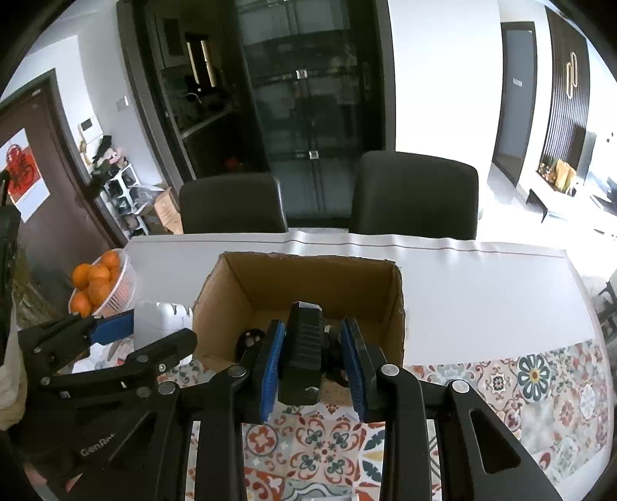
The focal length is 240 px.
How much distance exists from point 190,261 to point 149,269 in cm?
14.9

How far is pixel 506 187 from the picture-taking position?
1.940m

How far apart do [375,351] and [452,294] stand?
384 mm

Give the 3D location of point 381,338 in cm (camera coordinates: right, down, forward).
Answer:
(10.5, 11.0, 33.8)

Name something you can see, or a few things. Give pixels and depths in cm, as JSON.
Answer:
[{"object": "white table", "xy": [482, 289], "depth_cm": 38.5}, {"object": "black ribbed plug adapter", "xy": [302, 354], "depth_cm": 9.7}, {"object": "white adapter", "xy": [158, 323], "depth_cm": 12.7}]

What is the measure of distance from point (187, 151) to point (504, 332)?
7.114 feet

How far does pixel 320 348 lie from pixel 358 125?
1346 millimetres

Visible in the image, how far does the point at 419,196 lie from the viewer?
0.602m

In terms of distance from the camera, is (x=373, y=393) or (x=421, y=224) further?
(x=421, y=224)

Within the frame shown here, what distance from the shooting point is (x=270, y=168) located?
144.1 centimetres

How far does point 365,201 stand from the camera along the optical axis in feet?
2.153

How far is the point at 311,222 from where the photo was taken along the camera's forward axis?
1699mm

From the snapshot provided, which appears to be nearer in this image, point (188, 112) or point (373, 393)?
point (373, 393)

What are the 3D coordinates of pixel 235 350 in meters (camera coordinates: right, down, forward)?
(-0.121, 0.136, 0.347)

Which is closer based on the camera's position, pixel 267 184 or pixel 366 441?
pixel 366 441

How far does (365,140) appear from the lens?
120.1 cm

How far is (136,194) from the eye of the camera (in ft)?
4.627

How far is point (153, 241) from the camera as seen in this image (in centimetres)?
64.4
